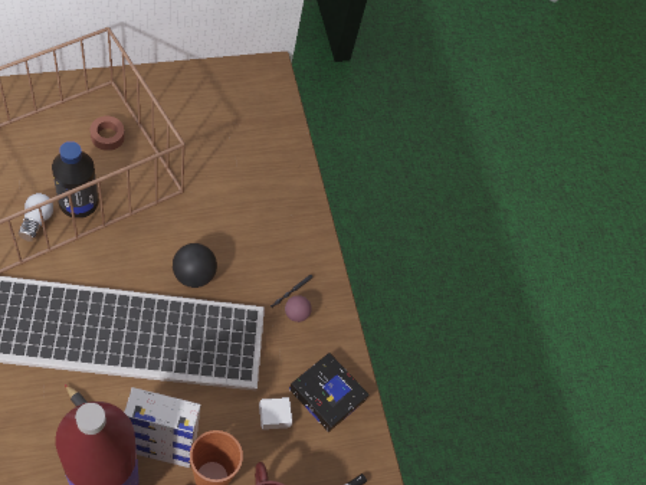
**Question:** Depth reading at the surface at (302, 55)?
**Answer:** 7.9 ft

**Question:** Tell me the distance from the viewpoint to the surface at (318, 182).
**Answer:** 4.9 ft

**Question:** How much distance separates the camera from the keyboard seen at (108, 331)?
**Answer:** 4.3 ft

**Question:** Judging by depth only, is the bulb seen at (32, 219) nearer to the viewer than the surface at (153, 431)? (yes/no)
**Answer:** no

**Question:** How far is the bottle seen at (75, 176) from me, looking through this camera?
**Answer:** 4.3 ft

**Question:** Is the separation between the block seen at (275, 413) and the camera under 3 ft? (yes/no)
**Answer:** no

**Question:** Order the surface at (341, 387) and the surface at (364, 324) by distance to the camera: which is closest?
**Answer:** the surface at (341, 387)

